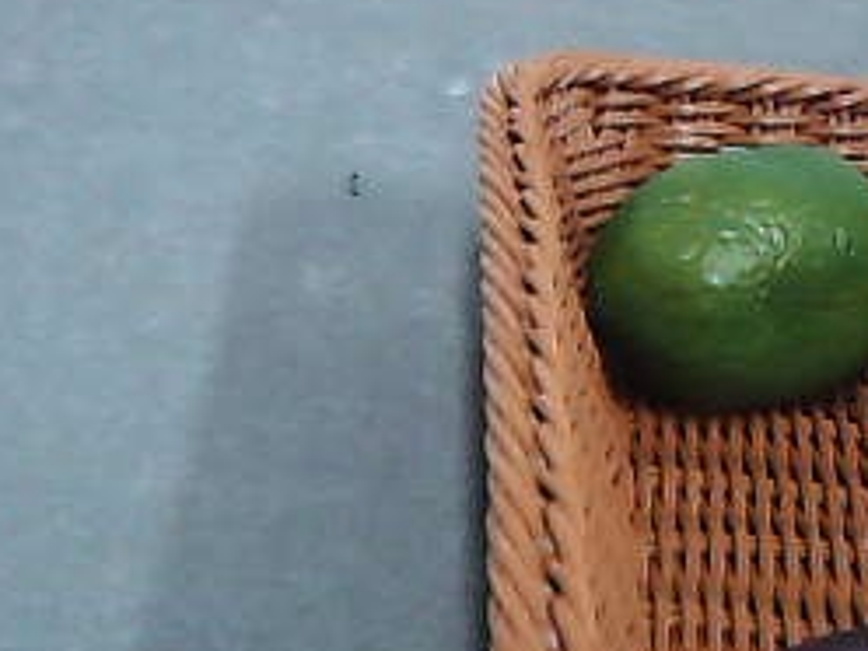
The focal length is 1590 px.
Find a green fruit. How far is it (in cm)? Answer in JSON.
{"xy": [750, 271], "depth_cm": 33.3}
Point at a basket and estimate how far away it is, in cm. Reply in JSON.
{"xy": [663, 544], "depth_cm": 32.0}
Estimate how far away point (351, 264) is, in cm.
42.8
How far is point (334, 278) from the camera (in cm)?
41.9
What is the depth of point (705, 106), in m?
0.400
